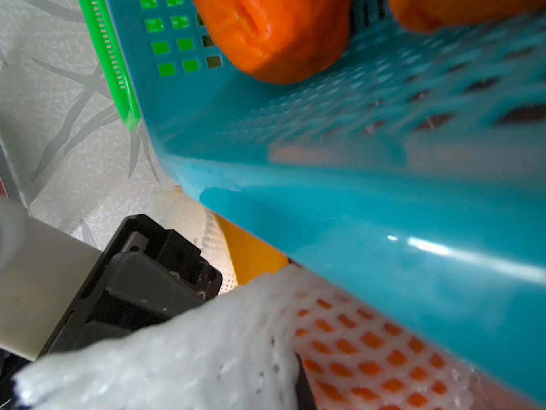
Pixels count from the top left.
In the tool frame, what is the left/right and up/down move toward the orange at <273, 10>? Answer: 0.003 meters left; 0.105 meters up
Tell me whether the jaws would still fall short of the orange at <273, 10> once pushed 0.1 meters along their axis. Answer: No
